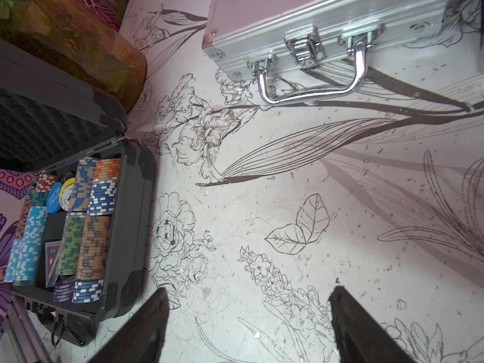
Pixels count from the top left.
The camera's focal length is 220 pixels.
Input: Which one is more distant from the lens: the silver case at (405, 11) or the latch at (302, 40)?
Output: latch
